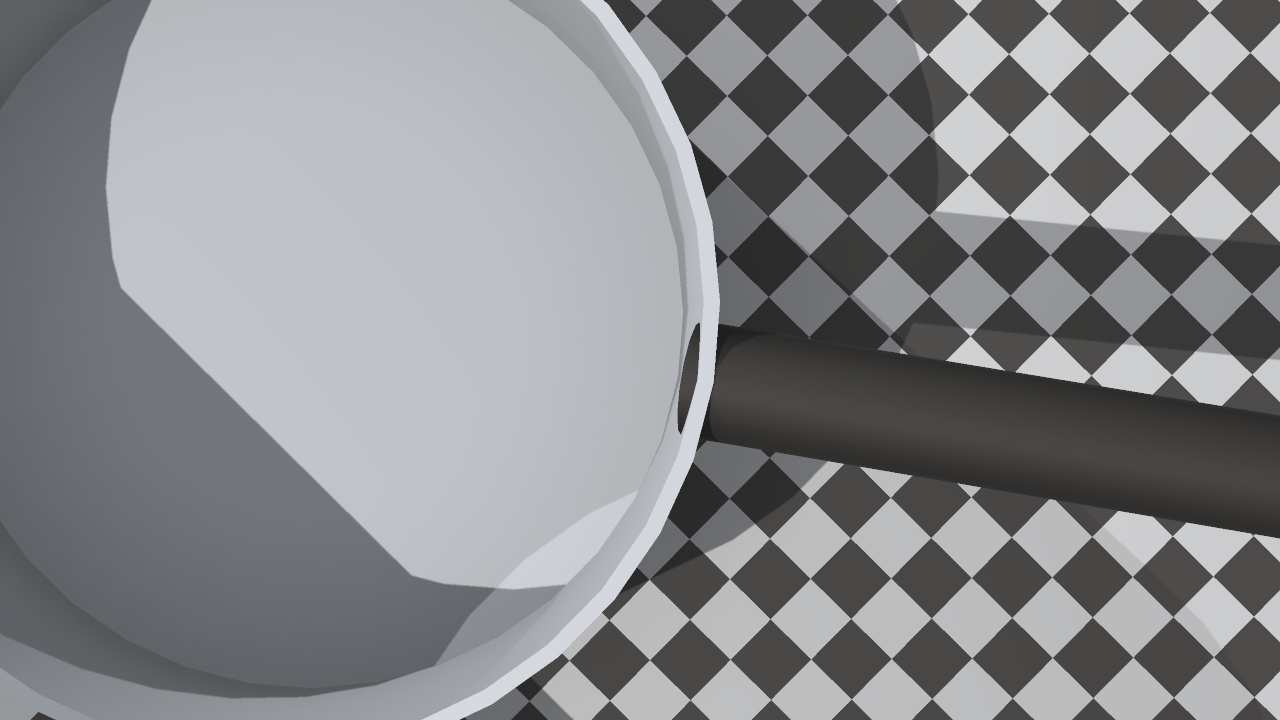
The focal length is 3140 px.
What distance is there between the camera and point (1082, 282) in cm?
67.3

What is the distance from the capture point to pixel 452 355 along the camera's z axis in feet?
2.195

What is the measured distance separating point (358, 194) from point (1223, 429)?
0.661 ft

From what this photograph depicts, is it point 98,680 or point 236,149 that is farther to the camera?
point 236,149

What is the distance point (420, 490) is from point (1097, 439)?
166mm

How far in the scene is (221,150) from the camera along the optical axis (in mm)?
669

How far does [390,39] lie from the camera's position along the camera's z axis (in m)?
0.669

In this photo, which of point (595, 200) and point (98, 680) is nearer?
point (98, 680)

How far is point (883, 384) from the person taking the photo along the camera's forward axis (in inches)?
22.58

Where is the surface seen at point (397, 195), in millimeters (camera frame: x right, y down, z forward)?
(-52, -35, 669)

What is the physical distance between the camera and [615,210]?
2.195ft

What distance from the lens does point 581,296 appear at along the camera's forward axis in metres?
0.669

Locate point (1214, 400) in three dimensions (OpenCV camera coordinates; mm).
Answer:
(123, 9, 673)

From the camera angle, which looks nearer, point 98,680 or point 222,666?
point 98,680

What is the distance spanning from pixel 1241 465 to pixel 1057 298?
11.9 centimetres

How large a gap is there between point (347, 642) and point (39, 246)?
107mm

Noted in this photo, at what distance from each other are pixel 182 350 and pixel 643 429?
10.0 cm

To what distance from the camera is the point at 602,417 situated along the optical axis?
2.195 feet

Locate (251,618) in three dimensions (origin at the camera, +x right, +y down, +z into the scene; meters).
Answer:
(-0.083, 0.055, 0.669)

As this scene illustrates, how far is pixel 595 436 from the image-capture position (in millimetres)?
669

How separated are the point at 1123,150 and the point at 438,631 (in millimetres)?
179
